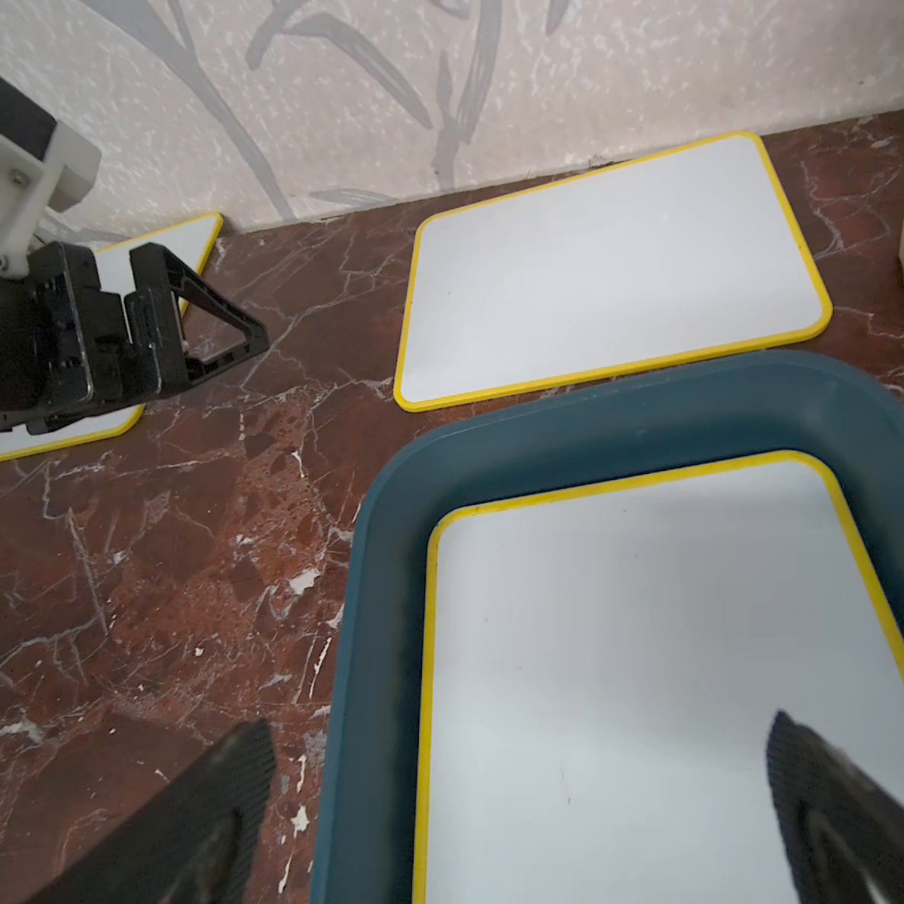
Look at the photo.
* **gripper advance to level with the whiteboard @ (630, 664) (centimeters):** 11
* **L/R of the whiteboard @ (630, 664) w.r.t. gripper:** right
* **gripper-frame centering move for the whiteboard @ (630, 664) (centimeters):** 5 to the right / 10 down
